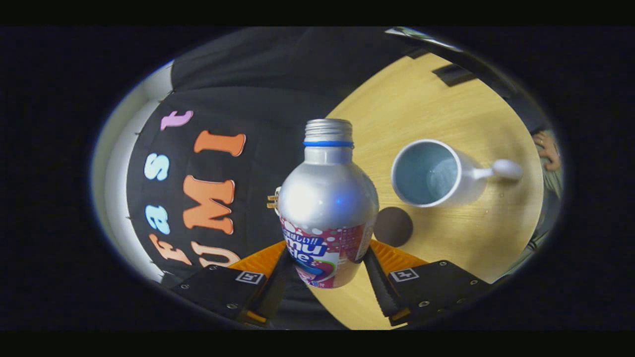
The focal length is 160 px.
I'd like the distance from the camera to the silver bottle seen at x=327, y=199. Reply in plain English. Answer: The picture puts the silver bottle seen at x=327, y=199 at a depth of 83 mm.
Let me know whether the spot at x=267, y=295 is farther from the camera than 50 mm. Answer: yes
what depth is the spot at x=233, y=142 at
Reply in plain English. Answer: Judging by eye, the spot at x=233, y=142 is 623 mm from the camera.
I'd like the distance from the camera to the spot at x=307, y=116. Reply in plain English. Answer: Looking through the camera, the spot at x=307, y=116 is about 719 mm away.
